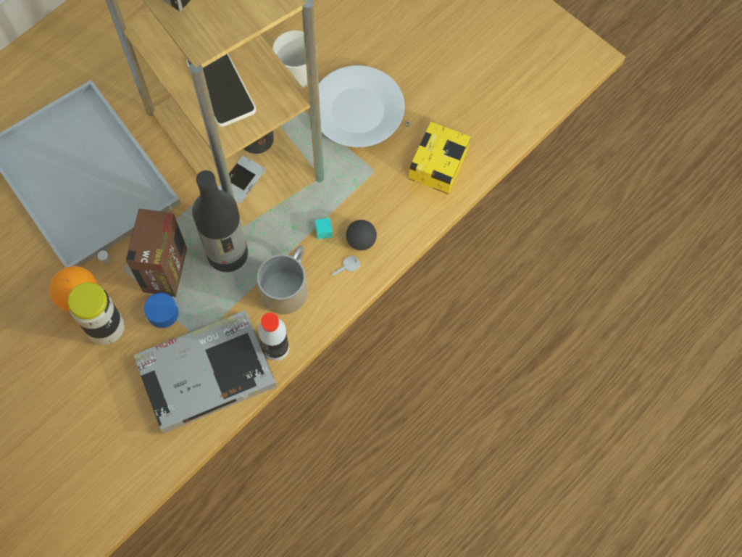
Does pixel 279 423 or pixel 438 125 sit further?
pixel 279 423

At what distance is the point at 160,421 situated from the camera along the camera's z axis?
1.760m

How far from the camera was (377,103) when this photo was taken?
6.629 ft

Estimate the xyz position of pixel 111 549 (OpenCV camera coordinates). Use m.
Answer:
(-0.428, 0.448, 1.717)

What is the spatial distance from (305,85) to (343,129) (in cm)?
12.2

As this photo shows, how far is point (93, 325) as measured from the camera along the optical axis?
173.4cm

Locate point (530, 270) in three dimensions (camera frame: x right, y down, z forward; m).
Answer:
(0.439, -0.023, 2.865)

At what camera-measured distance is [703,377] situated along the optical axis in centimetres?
276.0

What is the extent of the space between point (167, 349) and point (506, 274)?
50.71 inches

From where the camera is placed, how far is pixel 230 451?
267.0cm

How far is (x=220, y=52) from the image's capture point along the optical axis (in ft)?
4.679

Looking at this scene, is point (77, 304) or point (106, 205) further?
point (106, 205)

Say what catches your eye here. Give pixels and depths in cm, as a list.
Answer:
- box [156, 252]: 173.7 cm

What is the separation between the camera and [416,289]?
9.318 ft

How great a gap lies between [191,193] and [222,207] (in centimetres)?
27.6

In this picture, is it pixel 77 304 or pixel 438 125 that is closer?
pixel 77 304

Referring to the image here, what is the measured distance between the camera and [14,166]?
6.432ft

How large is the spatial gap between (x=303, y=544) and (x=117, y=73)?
1.242 metres
